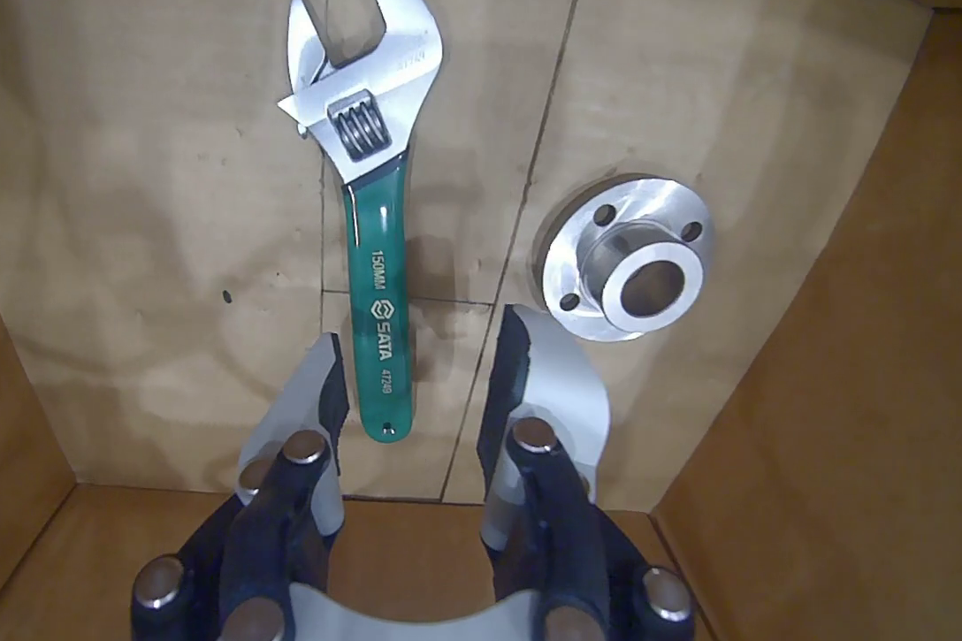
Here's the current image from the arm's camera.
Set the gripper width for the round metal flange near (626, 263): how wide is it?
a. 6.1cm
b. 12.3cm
a
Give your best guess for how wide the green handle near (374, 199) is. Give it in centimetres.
1.9cm
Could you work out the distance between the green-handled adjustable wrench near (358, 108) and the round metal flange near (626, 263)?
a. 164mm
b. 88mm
b
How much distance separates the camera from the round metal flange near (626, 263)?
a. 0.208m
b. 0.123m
b
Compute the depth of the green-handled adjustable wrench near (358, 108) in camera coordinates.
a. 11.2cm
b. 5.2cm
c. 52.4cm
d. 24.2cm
a
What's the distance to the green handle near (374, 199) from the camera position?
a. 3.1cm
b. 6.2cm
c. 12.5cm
c
